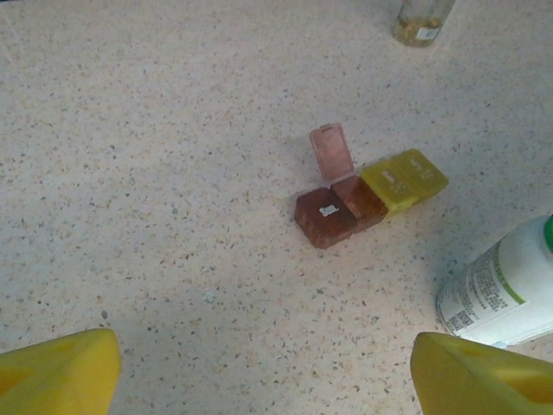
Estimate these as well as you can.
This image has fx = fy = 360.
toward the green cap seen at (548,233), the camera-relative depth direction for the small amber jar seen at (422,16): closer
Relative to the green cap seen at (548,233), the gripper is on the left.
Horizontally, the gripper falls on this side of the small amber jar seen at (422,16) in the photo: left
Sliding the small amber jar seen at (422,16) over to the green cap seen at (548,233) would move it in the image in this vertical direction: down.
